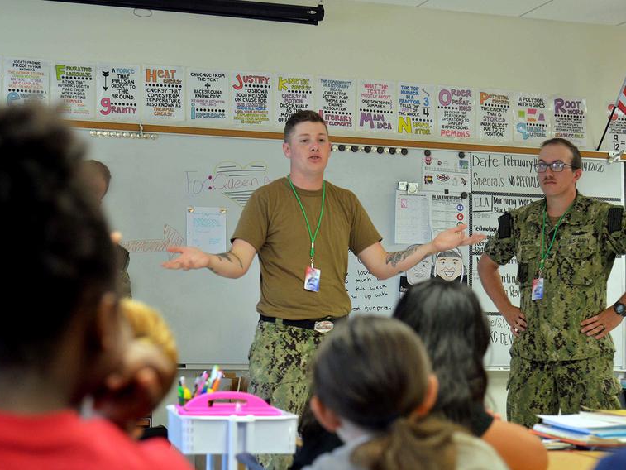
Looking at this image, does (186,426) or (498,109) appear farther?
(498,109)

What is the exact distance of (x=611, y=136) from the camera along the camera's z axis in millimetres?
5715

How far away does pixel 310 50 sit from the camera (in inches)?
206

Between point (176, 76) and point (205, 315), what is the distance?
4.89 feet

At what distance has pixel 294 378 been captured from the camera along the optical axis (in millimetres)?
3347

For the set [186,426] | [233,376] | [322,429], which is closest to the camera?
[322,429]

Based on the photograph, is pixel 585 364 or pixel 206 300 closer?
pixel 585 364

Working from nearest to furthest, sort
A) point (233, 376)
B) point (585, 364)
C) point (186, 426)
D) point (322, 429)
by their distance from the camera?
1. point (322, 429)
2. point (186, 426)
3. point (585, 364)
4. point (233, 376)

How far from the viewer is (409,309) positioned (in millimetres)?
1834

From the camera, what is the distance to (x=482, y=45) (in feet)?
18.3

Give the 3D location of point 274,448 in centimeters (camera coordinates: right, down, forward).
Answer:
(-11, 61, 231)

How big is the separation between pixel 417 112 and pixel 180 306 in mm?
2022

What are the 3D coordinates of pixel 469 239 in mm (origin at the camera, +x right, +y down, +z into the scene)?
(686, 20, 3567)

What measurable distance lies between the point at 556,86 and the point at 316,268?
3022 mm

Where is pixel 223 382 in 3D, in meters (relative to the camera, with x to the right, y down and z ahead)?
(-0.53, 0.88, 4.81)

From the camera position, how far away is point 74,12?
490 cm

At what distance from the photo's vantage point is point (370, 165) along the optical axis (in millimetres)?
5284

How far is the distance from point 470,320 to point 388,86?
3782mm

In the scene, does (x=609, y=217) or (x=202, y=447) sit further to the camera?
(x=609, y=217)

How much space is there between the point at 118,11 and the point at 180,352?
83.7 inches

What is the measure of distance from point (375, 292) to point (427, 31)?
180 cm

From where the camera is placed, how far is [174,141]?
4957mm

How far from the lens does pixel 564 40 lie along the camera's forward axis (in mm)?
5714
